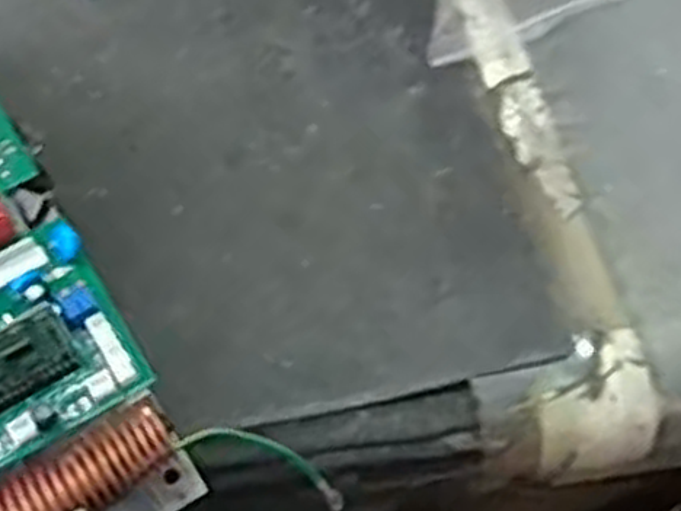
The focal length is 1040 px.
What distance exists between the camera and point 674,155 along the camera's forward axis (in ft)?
1.606

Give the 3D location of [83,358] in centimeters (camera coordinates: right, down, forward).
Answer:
(-8.4, 3.4, 33.7)

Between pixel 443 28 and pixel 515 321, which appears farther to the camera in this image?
pixel 443 28

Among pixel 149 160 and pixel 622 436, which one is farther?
pixel 149 160

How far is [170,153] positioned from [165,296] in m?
0.073

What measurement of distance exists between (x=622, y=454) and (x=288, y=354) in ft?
0.492

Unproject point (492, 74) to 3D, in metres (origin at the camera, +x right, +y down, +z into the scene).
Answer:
(0.073, -0.087, 0.500)

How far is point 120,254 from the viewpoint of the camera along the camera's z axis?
466 mm

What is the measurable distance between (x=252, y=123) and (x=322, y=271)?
0.084m

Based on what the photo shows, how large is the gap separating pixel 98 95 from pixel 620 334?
268mm

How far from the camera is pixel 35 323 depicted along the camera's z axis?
1.026 feet

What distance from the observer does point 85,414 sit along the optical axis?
1.092 ft

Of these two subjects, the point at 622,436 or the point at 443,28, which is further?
the point at 443,28

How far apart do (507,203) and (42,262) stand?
21.6cm

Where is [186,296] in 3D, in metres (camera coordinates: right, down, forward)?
(-0.068, 0.018, 0.457)

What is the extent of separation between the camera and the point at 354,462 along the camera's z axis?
1.410 feet

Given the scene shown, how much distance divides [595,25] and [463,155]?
4.02 inches

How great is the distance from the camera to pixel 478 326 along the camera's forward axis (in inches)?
17.45

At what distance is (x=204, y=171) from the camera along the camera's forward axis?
0.485 meters

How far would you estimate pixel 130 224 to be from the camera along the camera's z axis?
47.2 centimetres

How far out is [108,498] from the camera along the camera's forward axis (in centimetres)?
37.0
